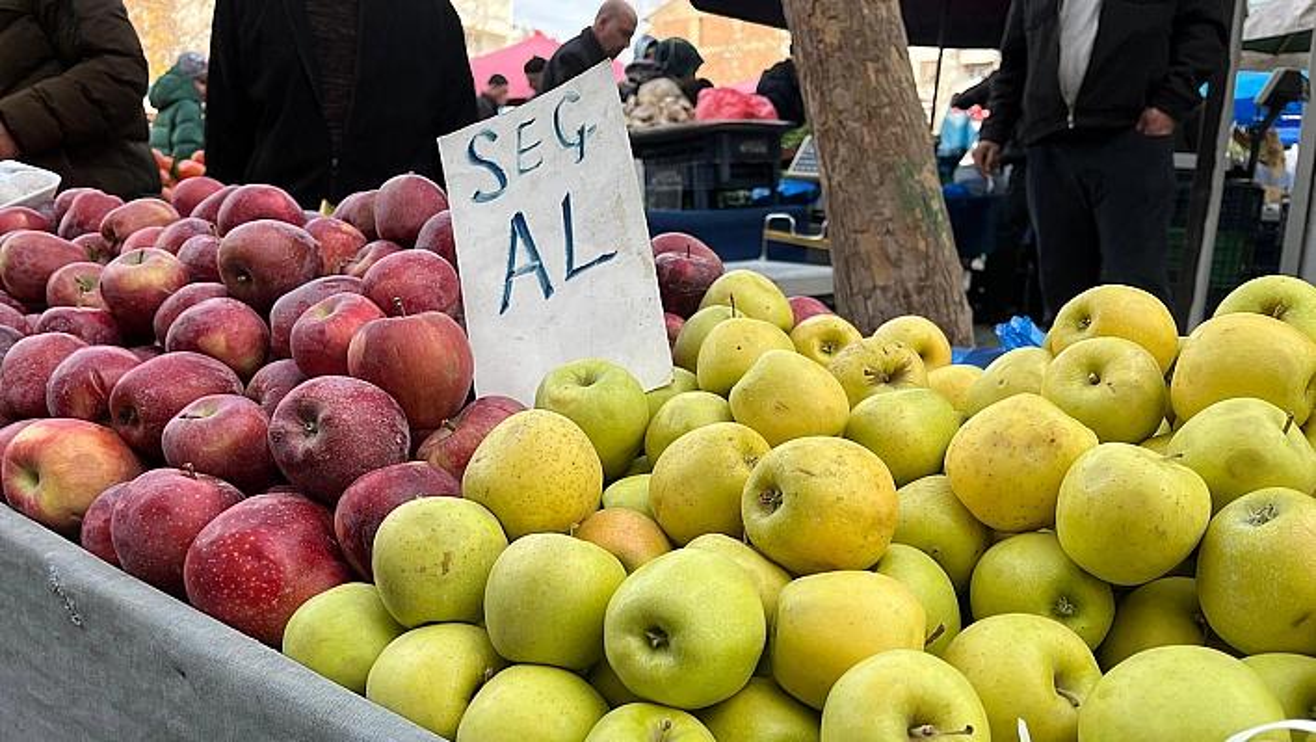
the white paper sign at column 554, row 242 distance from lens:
89.5 centimeters
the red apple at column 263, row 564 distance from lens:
74.5 centimeters
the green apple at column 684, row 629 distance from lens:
64.4 centimeters
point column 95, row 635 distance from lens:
75.4 centimeters
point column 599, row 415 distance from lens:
80.1 centimeters
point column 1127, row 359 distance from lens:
74.1 centimeters
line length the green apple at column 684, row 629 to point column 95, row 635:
34.0 centimeters
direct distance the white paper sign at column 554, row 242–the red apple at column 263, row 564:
28.2 centimeters
